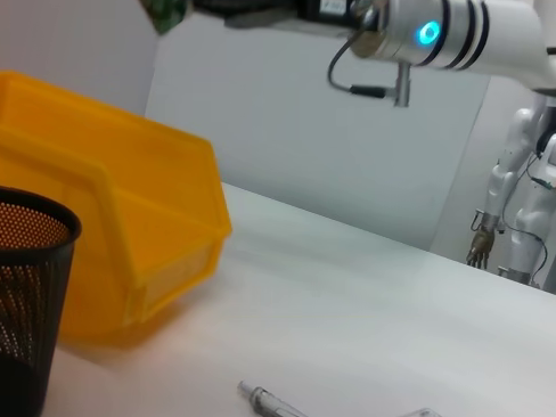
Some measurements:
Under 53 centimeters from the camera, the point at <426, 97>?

No

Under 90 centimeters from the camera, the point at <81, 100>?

Yes

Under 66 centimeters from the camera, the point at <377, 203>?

No

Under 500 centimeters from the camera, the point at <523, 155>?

Yes

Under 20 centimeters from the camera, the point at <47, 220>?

No

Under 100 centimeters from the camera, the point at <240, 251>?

Yes

